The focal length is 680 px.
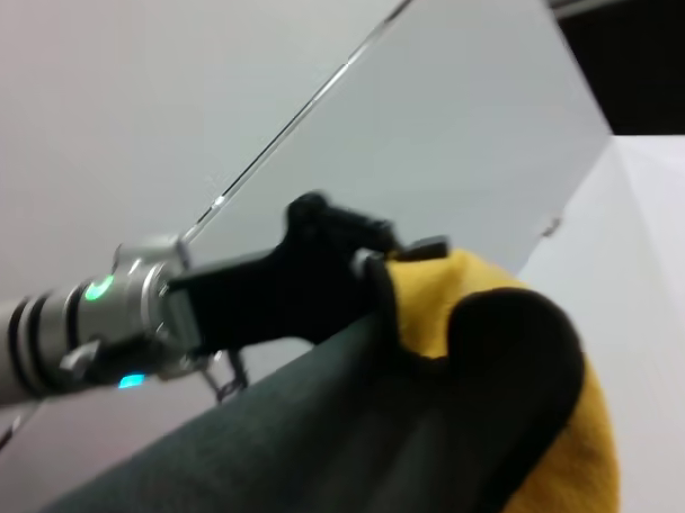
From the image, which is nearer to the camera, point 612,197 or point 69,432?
point 69,432

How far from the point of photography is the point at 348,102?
83.9 cm

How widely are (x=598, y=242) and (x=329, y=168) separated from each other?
41.3 cm

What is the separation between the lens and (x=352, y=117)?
0.84 m

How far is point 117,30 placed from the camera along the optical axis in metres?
0.70

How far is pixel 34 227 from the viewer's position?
651mm

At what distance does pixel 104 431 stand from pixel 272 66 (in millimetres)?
432

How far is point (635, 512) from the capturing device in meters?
0.68

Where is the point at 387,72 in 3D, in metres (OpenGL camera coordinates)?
(0.057, 0.234, -0.870)

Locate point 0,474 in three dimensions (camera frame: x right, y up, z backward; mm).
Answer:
(-314, -200, -635)

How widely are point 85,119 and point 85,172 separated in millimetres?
52

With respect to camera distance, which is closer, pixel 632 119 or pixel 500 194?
pixel 500 194

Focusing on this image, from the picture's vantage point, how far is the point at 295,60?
0.80 m

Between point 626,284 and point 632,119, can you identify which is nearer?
point 626,284

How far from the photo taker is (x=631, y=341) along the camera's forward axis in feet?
2.69

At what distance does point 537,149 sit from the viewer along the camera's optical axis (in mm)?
1032

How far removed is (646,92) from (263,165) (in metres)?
2.43

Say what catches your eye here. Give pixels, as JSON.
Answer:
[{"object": "towel", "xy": [325, 441]}]
